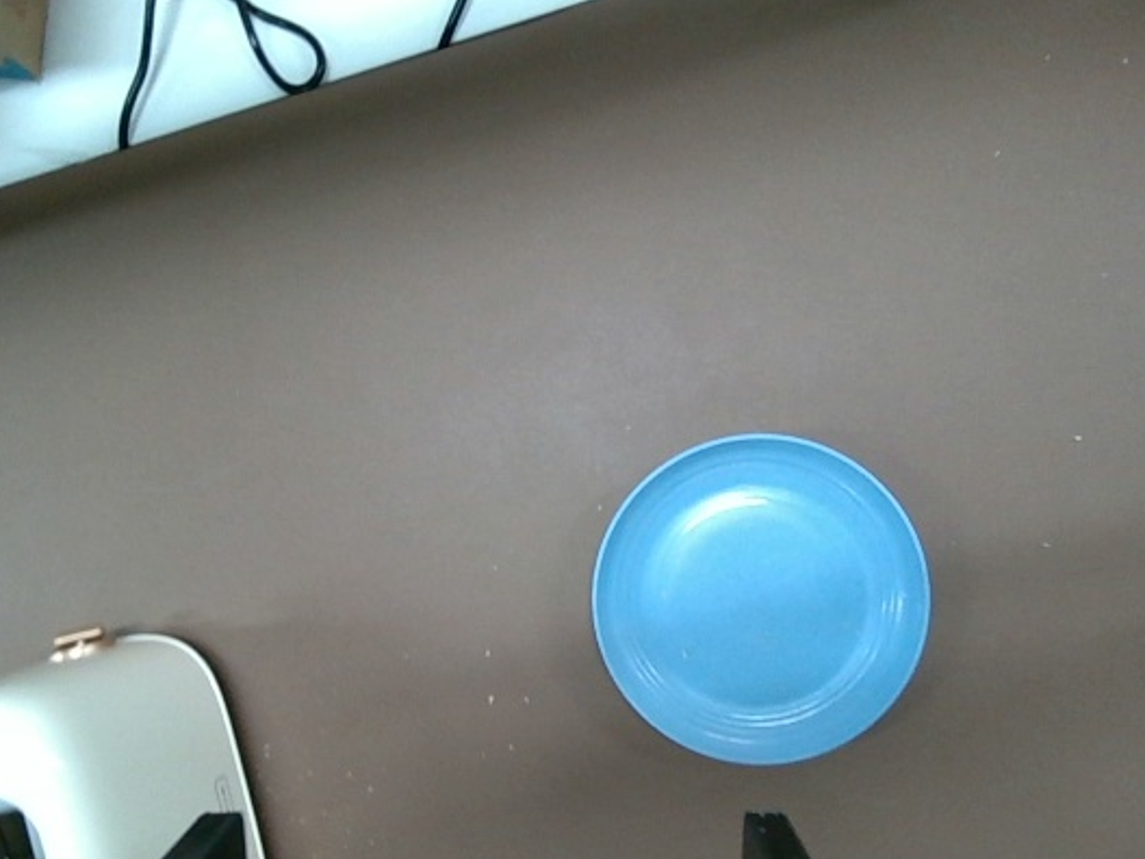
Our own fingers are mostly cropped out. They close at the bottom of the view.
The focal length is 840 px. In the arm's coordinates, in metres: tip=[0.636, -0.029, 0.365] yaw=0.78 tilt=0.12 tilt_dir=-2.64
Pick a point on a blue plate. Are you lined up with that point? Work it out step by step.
Blue plate: pixel (764, 582)
Going straight down, the gripper lands at: (605, 579)
Error right in the image ≈ 0.097 m
Error up in the image ≈ -0.004 m
Image right, in the arm's axes = (cos(yaw), sin(yaw)) = (cos(0.78), sin(0.78)) = (0.711, 0.703)
Image up, in the arm's axes = (-sin(yaw), cos(yaw)) = (-0.703, 0.711)
Move = error right × image right + error up × image up = 0.097 × (0.711, 0.703) + (-0.004) × (-0.703, 0.711) = (0.072, 0.065) m
Target = tip + move = (0.636, -0.029) + (0.072, 0.065) = (0.708, 0.036) m
Distance to move = √(0.072² + 0.065²) = 0.097 m
Lined up (within 0.02 m)? 0.097 ≥ 0.02, so no
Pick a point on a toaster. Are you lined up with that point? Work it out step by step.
Toaster: pixel (59, 773)
Going straight down, the gripper lands at: (605, 579)
Error right in the image ≈ -0.265 m
Error up in the image ≈ -0.079 m
Image right, in the arm's axes = (cos(yaw), sin(yaw)) = (cos(0.78), sin(0.78)) = (0.711, 0.703)
Image up, in the arm's axes = (-sin(yaw), cos(yaw)) = (-0.703, 0.711)
Move = error right × image right + error up × image up = -0.265 × (0.711, 0.703) + (-0.079) × (-0.703, 0.711) = (-0.133, -0.242) m
Target = tip + move = (0.636, -0.029) + (-0.133, -0.242) = (0.503, -0.271) m
Distance to move = √((-0.133)² + (-0.242)²) = 0.276 m
Lined up (within 0.02 m)? 0.276 ≥ 0.02, so no
